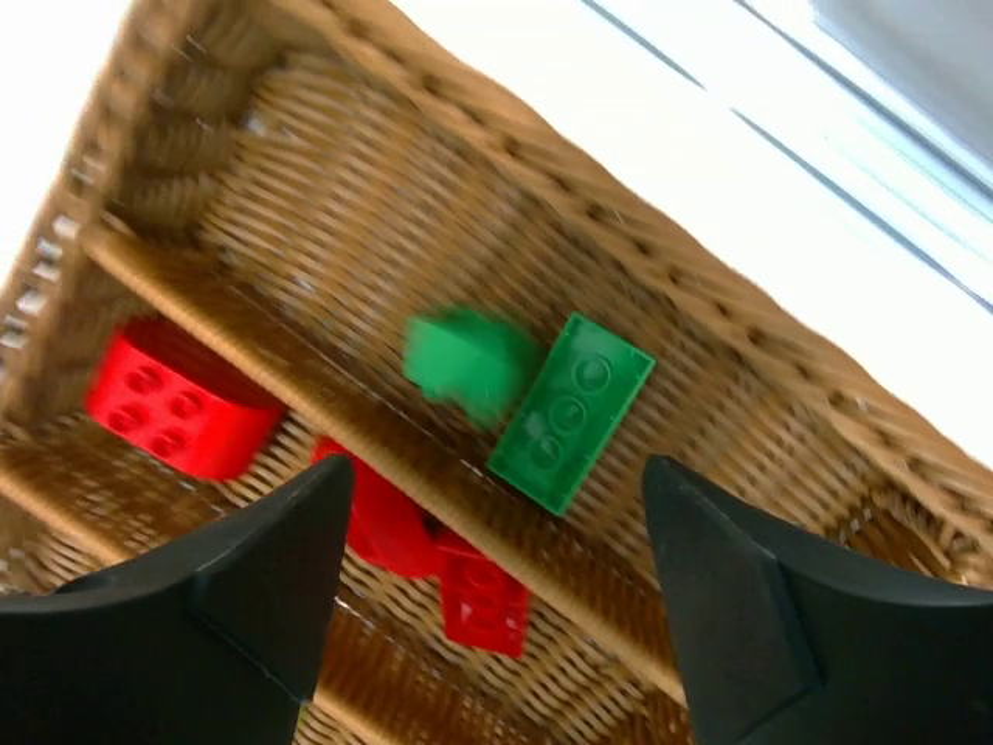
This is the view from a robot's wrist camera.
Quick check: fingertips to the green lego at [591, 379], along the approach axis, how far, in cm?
5.5 centimetres

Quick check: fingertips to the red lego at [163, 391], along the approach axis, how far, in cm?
4.9 centimetres

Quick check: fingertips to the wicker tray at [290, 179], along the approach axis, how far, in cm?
11.6 centimetres

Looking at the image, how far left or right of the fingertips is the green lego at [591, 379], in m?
Right 0.032 metres

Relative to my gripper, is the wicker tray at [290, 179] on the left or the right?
Left

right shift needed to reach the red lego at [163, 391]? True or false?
False

